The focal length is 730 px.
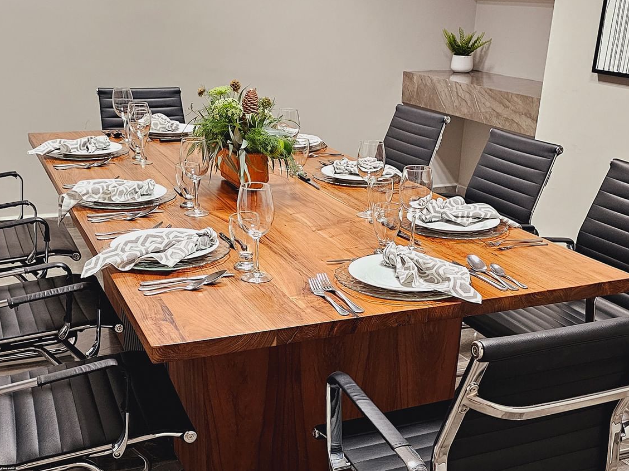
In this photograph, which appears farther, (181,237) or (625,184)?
(625,184)

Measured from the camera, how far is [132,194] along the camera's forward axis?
2.48 meters

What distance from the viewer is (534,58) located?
5134 mm

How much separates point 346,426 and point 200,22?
3778mm

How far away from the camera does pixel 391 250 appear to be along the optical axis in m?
1.92

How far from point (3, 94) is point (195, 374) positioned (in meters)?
3.30

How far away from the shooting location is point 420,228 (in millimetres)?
2310

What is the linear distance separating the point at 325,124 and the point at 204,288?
3.87 m

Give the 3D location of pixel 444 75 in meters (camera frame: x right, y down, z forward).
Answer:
(0.97, -1.19, 5.43)

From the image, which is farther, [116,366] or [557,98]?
[557,98]

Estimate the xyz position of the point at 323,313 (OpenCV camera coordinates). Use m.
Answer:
(0.02, 0.18, 1.68)

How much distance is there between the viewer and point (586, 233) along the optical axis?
9.18 ft

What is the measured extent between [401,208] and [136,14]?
11.4 ft

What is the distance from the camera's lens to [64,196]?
2.42 m

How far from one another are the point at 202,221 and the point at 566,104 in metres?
2.50

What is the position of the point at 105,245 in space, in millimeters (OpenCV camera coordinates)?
(-602, 28, 2079)

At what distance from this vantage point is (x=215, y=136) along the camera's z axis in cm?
250

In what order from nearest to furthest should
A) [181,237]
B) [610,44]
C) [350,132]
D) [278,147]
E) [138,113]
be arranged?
[181,237] → [278,147] → [138,113] → [610,44] → [350,132]

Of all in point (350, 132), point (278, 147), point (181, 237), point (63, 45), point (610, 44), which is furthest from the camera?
point (350, 132)

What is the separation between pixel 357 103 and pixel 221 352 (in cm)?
424

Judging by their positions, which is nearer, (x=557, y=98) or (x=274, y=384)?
(x=274, y=384)

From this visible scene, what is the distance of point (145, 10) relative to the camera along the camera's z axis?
4.78m

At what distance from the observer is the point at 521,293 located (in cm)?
185
